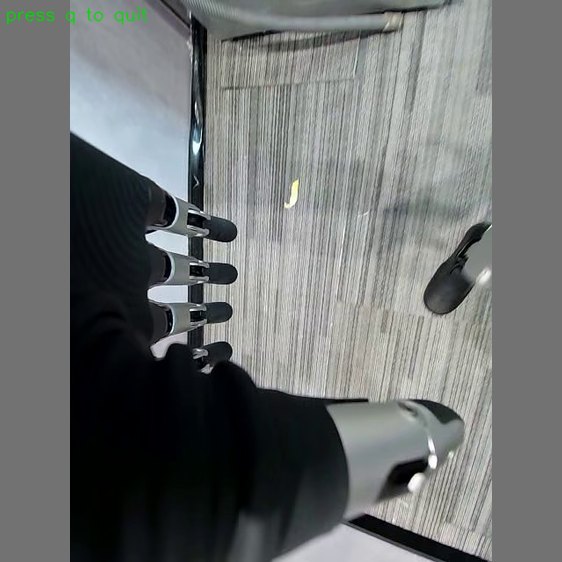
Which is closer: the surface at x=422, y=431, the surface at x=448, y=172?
the surface at x=422, y=431
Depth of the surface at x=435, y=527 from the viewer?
roughly 0.662 m
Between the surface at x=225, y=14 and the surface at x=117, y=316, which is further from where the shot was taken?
the surface at x=225, y=14
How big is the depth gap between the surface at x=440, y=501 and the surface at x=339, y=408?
roughly 0.599 m
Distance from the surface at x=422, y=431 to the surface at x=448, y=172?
roughly 0.611 m
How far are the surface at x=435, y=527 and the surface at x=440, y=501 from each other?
roughly 0.058 m
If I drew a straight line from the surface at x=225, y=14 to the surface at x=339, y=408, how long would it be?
roughly 0.779 m
